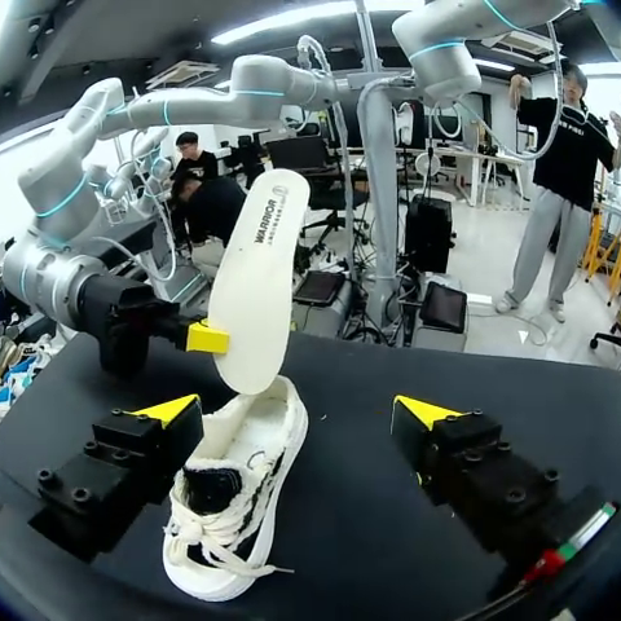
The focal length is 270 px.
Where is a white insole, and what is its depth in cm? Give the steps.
Location: (256, 285)
Edge pixels: (216, 274), (293, 285)
Apparent size = √((293 - 216)² + (285 - 274)²) = 78 px
Physical size ≈ 8.0 cm
Distance = focal length × physical size / apparent size = 270 × 8.0 / 78 = 27.7 cm
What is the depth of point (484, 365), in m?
0.317
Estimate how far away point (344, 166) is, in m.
1.021
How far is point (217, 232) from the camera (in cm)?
168.1
